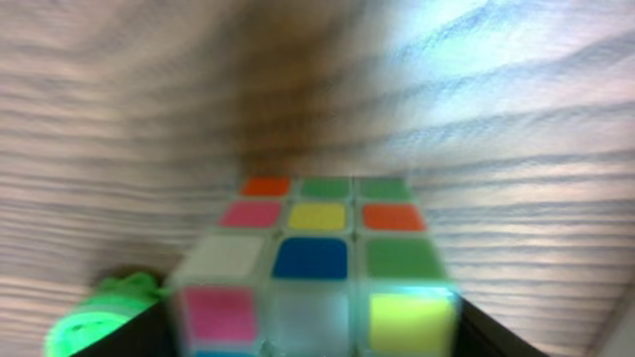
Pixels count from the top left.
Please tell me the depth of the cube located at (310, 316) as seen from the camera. 6.4 cm
